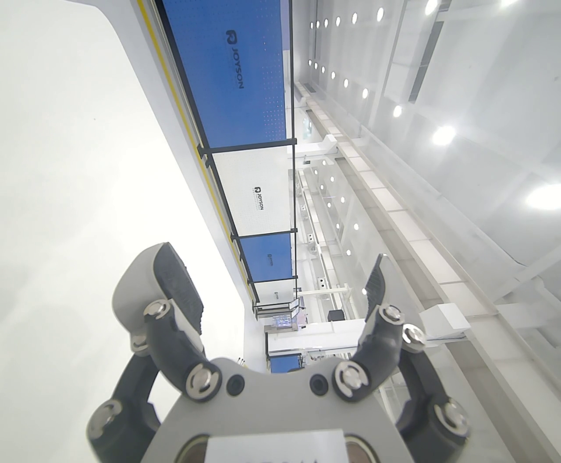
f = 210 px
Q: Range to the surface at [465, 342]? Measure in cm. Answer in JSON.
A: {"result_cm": 343.4}
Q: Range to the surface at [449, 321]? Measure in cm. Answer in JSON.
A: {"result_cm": 318.1}
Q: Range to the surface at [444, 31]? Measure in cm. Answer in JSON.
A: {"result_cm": 336.5}
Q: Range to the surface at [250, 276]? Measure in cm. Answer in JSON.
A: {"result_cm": 372.5}
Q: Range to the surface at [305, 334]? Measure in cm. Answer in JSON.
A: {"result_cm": 445.1}
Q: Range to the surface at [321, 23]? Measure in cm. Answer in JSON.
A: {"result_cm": 759.7}
